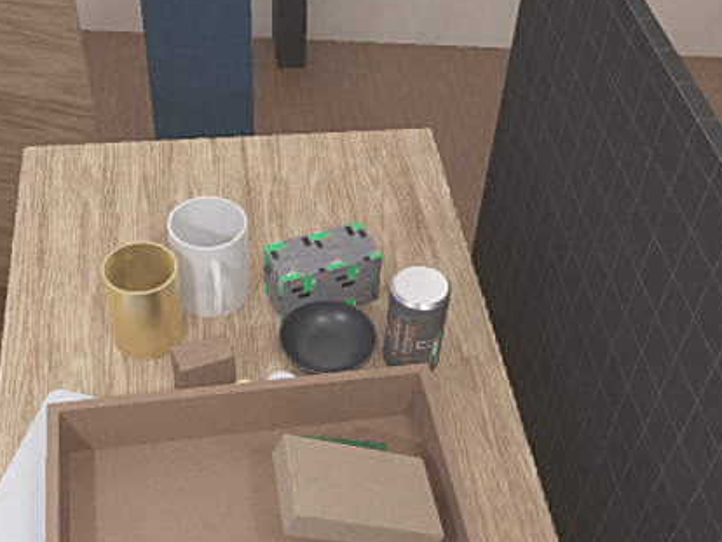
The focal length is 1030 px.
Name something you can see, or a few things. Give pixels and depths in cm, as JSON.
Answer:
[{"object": "mug", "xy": [145, 312], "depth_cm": 112.6}]

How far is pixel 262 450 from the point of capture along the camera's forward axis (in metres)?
1.09

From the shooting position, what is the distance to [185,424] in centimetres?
107.9

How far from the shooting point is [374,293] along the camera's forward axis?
1.26 meters

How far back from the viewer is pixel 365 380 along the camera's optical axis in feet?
3.56

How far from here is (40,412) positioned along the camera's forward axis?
111.6 cm

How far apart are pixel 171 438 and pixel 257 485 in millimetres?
109

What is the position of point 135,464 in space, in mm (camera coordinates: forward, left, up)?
(1071, 239, -205)

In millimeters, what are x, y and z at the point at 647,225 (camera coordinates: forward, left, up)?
(1045, -286, 44)

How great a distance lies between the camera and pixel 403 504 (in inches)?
38.29

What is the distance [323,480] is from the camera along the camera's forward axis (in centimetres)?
95.1

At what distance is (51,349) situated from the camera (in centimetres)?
118.4
